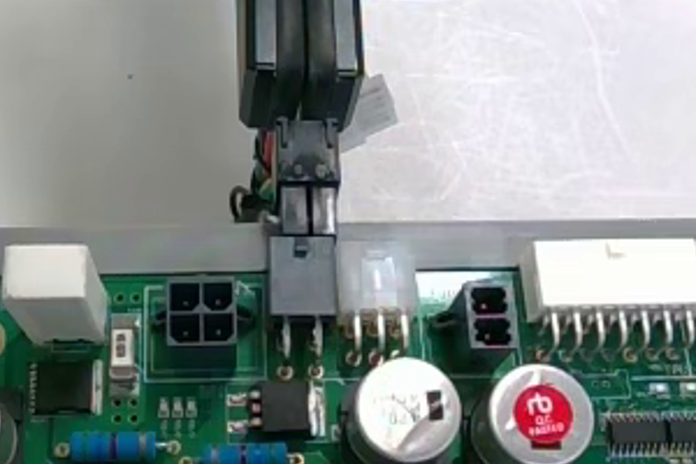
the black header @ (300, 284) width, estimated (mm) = 13
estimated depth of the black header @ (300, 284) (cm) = 17.6
